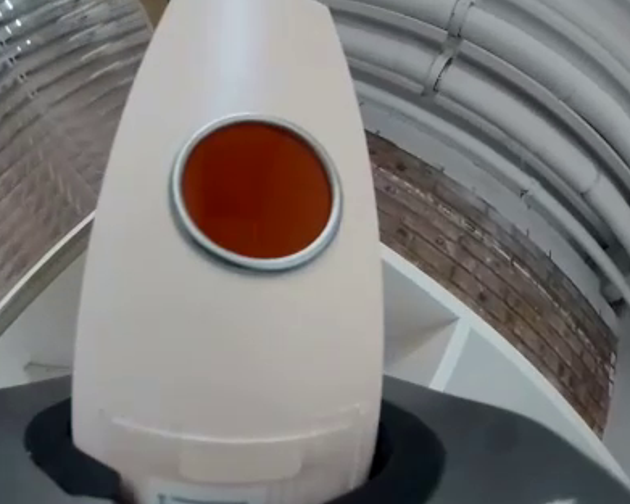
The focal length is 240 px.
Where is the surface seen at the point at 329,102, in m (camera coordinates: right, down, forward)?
(0.008, -0.054, 0.083)

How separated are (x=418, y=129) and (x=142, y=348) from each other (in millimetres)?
894

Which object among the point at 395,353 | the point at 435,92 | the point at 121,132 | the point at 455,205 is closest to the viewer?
the point at 121,132

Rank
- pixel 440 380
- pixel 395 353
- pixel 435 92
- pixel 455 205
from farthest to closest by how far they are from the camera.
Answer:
1. pixel 455 205
2. pixel 435 92
3. pixel 395 353
4. pixel 440 380

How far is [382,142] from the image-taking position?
807 millimetres

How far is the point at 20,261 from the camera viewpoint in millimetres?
360

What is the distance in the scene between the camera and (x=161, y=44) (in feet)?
0.21

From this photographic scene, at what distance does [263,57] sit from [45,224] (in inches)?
32.61

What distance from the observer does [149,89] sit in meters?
0.06

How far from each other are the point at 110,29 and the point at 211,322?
1886 mm

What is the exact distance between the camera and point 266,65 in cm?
7.5

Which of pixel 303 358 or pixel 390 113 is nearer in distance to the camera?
pixel 303 358

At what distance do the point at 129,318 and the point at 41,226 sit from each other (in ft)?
2.74

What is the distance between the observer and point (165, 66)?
62 mm

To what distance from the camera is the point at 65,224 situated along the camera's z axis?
0.45 m

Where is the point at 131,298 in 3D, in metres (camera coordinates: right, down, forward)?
(-0.043, 0.012, 0.047)

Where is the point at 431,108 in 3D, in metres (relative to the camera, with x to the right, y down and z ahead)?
(0.358, -0.403, 0.664)

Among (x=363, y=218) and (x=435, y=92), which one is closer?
(x=363, y=218)

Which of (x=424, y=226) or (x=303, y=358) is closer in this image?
(x=303, y=358)

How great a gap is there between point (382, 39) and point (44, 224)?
111.3 cm

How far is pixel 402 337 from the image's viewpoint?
27.4 cm

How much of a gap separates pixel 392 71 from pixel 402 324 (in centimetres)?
67.6

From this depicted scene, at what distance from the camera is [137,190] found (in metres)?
0.05
